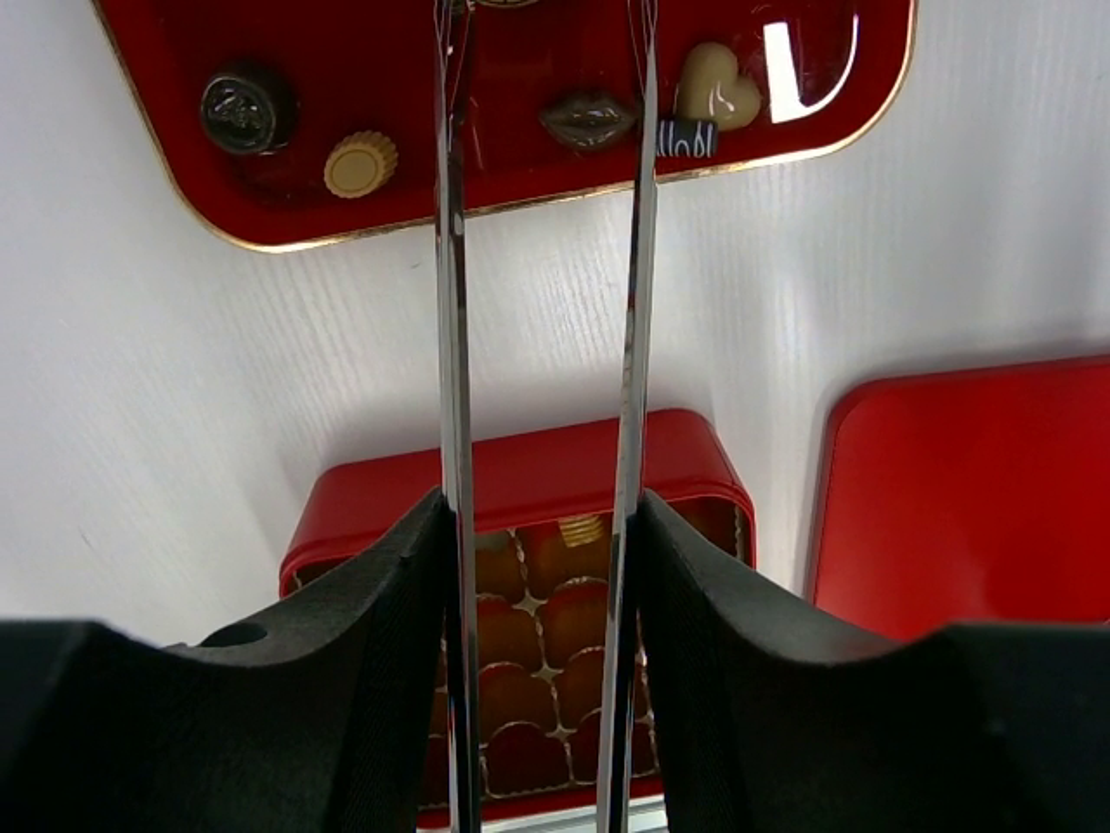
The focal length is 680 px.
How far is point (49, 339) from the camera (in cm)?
26.0
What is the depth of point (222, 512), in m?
0.305
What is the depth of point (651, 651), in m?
0.109
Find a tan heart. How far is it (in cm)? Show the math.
Location: (715, 94)
Opposite edges: (682, 74), (760, 100)
Size in pixels = √((760 − 682)² + (100 − 74)²) = 82 px
Real size ≈ 2.7 cm
Depth = focal length × real size / size in pixels = 680 × 2.7 / 82 = 22.4 cm
